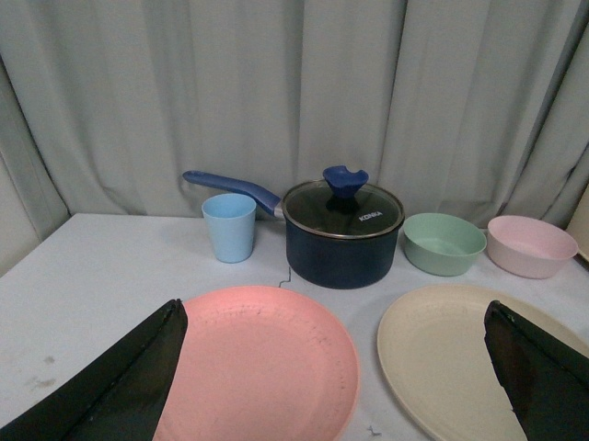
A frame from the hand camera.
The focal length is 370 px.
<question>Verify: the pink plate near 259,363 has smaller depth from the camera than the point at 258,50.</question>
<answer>Yes.</answer>
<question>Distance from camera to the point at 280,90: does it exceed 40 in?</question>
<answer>No.</answer>
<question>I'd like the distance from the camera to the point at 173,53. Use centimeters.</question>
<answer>Somewhere near 49.2 cm.</answer>
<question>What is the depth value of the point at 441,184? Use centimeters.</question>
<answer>Roughly 58.5 cm from the viewpoint.</answer>
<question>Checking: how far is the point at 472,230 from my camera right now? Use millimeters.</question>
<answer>Looks like 564 mm.</answer>
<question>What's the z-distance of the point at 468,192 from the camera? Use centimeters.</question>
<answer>It's roughly 60.8 cm from the lens.</answer>
